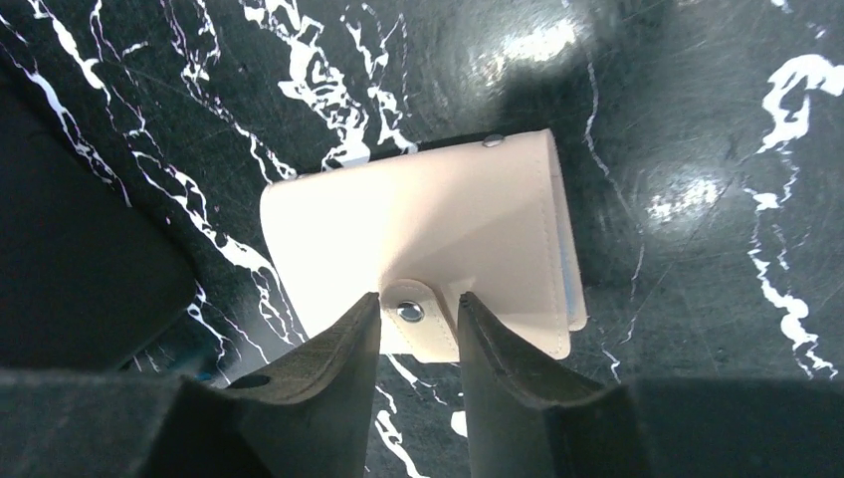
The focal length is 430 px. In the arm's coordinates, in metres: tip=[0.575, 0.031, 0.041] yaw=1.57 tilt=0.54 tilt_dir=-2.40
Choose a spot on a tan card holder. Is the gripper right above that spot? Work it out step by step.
Tan card holder: at (426, 226)
Going straight down, the gripper lands at: (418, 297)
Error right in the image ~ 0.001 m
Error up in the image ~ 0.025 m
Image right, in the arm's axes = (cos(yaw), sin(yaw)) = (cos(1.57), sin(1.57)) = (0.001, 1.000)
Image up, in the arm's axes = (-sin(yaw), cos(yaw)) = (-1.000, 0.001)
Move = error right * image right + error up * image up = 0.001 * (0.001, 1.000) + 0.025 * (-1.000, 0.001) = (-0.025, 0.001) m
New position = tip + move = (0.575, 0.031) + (-0.025, 0.001) = (0.550, 0.032) m
Length of the move = sqrt((-0.025)**2 + 0.001**2) = 0.025 m
Lined up (within 0.02 m)? 0.025 >= 0.02, so no
